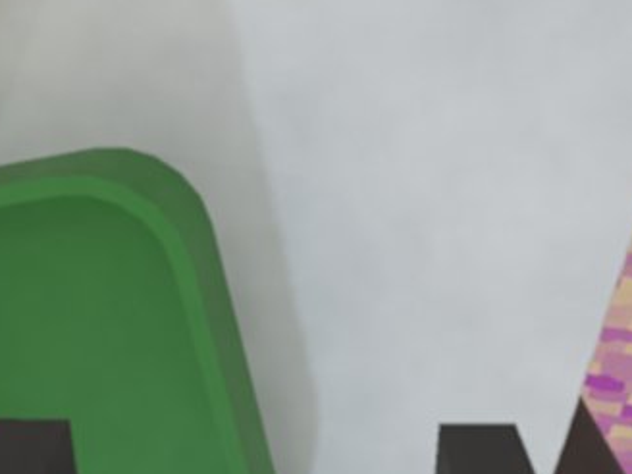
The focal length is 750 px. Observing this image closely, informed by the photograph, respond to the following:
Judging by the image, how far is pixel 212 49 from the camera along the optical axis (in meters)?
0.247

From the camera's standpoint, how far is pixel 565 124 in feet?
0.823

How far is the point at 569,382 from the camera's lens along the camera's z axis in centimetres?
28.3

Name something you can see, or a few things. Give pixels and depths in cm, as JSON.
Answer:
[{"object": "tray", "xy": [45, 340], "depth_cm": 28.1}]

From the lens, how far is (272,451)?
297 mm

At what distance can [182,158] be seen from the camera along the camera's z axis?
0.259m

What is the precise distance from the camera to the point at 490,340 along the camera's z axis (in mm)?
278

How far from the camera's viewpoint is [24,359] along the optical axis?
284mm

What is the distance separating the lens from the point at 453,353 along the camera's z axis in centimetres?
28.0
